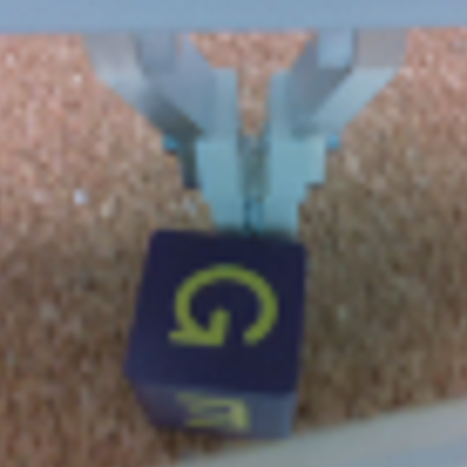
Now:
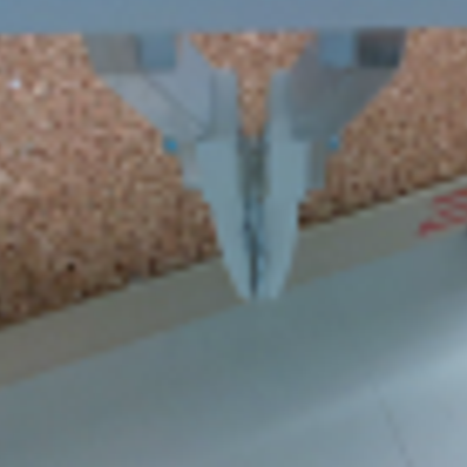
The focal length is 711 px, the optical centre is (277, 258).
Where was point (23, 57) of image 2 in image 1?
[95, 167]
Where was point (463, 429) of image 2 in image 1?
out of view
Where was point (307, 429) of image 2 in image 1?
out of view
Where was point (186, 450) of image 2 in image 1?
out of view
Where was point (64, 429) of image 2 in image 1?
out of view
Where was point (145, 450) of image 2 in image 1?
out of view
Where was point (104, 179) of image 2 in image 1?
hidden
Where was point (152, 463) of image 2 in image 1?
out of view
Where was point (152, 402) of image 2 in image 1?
out of view
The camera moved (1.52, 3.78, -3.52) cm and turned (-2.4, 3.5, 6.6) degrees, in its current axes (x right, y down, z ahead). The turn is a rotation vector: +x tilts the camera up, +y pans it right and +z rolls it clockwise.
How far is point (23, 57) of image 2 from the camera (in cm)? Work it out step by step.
In image 1: (95, 167)
Lens distortion: small
With the camera's turn undone = (95, 167) rotated by (2.4, -3.5, -6.6) degrees = (36, 159)
Shift in y = 159 − 57 = 102 px
Pixels from centre = 159 − 258 = -99 px
Depth = (focal length × move down − pixels from centre × move ahead) / shift = (711 × 3.78 − (-99) × (-3.52)) / 102 = (2687.58 − 348.48) / 102 = 2339.1 / 102 = 22.9 cm
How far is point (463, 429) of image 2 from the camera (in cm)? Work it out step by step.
In image 1: out of view, so can't triangulate
Depth ≈ 29.1 cm
